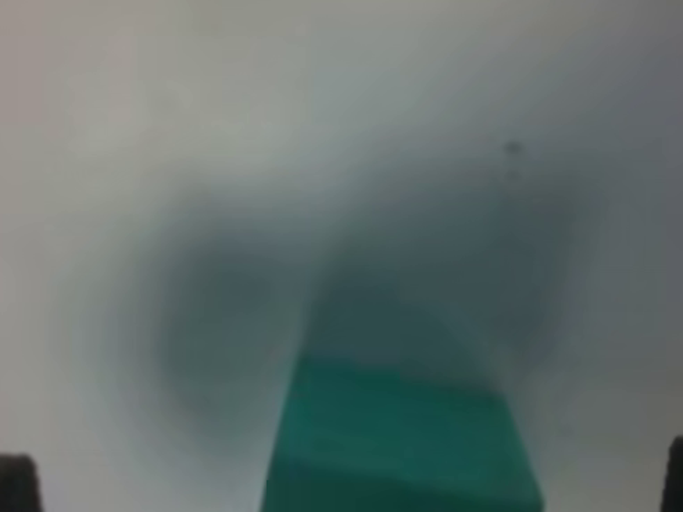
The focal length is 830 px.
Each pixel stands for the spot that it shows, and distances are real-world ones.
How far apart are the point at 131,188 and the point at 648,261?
8.9 centimetres

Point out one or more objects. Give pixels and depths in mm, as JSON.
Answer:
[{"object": "teal-green cube", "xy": [396, 504], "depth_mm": 115}]

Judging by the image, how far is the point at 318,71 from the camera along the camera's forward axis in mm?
140

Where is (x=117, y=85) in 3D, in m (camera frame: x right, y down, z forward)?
(-0.038, -0.029, 0.142)

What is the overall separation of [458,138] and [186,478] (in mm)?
80

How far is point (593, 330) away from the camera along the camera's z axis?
0.146m

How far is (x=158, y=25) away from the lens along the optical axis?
0.140 meters

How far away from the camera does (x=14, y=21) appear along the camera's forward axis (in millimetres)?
141

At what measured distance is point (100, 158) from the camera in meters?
0.144

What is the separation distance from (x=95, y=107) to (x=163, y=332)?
4.1 cm

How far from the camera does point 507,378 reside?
149mm

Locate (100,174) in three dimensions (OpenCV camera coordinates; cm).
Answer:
(-4.2, -1.4, 14.5)

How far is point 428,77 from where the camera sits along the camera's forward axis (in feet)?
0.457

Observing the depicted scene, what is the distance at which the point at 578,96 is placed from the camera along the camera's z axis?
0.139m

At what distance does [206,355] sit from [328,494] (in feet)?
0.147
